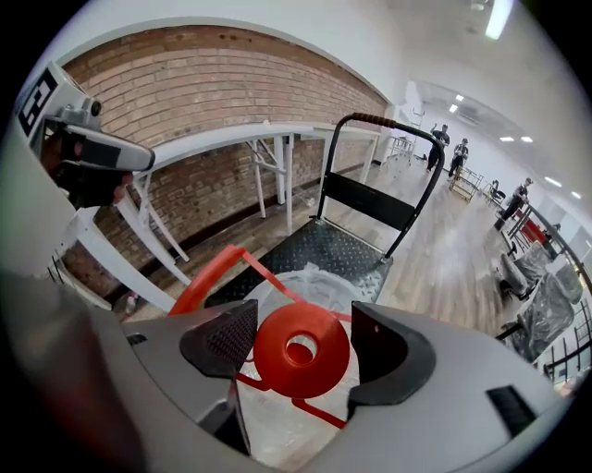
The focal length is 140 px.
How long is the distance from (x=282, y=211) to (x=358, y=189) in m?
0.83

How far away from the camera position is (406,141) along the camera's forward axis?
198.4 cm

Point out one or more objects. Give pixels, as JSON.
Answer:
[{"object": "cap", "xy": [301, 349]}]

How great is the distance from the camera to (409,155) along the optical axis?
3681 millimetres

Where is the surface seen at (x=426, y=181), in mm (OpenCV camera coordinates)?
(3061, -1332, 2618)

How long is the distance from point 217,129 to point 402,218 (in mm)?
1107

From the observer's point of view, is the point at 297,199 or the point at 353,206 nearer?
the point at 353,206

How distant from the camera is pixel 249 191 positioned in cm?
112.7

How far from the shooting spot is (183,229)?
2.797 feet

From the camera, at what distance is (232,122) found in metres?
0.72

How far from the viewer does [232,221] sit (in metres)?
1.15

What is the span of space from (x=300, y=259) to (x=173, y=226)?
0.92m

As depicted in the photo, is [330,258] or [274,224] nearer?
[330,258]

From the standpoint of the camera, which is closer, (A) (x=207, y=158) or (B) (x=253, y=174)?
(A) (x=207, y=158)

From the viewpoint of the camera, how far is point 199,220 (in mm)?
916

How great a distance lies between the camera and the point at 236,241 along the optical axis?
102.9cm

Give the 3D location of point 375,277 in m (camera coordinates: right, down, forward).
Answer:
(0.382, 0.219, 0.666)

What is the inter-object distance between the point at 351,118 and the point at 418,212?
0.52 meters
